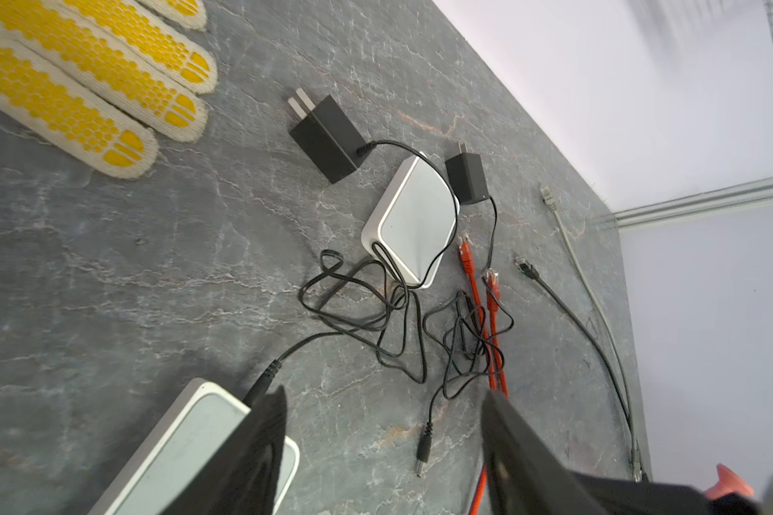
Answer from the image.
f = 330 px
<question>Suppose a cable pulls the yellow dotted glove near (54, 49) and the small round black plug near (424, 454) toward the lens at the same speed. Does the small round black plug near (424, 454) arrive first?</question>
<answer>No.</answer>
<question>If the image is rotated 180 degrees, which side of the small round black plug near (424, 454) does the yellow dotted glove near (54, 49) end up on: left or right?</question>
<answer>Right.</answer>
<question>A laser rangefinder at the camera fires one pulse that strikes both the small round black plug near (424, 454) and the yellow dotted glove near (54, 49). Does the reflection off the small round black plug near (424, 454) come back later?</question>
<answer>Yes.</answer>
<question>Suppose the picture is rotated 270 degrees clockwise. Is the yellow dotted glove near (54, 49) then in the top or bottom half?</question>
<answer>Bottom.</answer>
